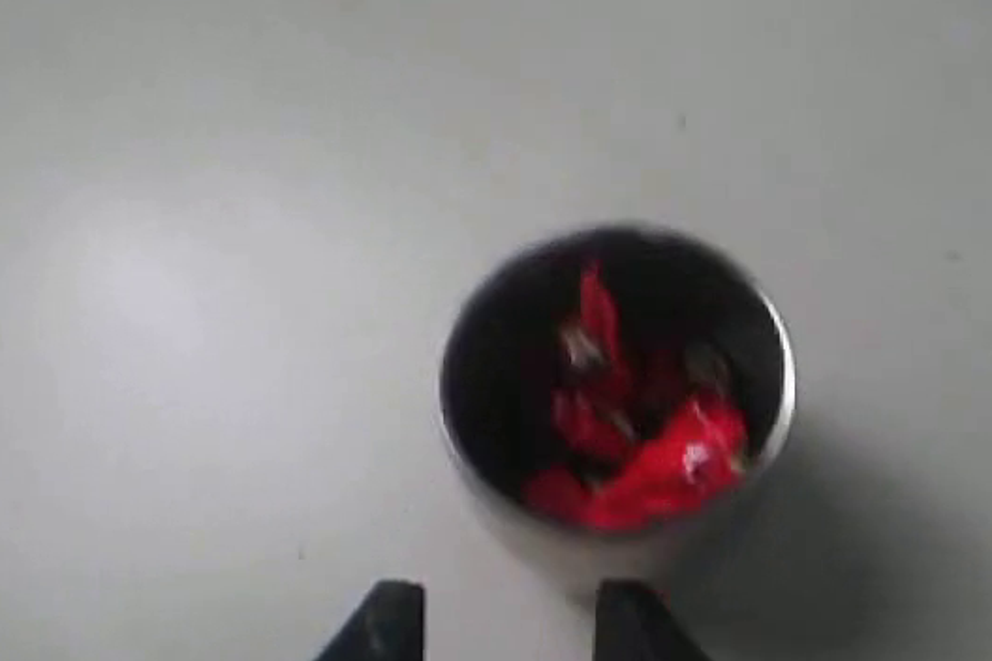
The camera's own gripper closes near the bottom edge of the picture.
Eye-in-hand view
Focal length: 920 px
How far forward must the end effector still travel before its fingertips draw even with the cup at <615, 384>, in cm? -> about 7.7 cm
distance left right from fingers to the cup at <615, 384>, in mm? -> right by 21 mm
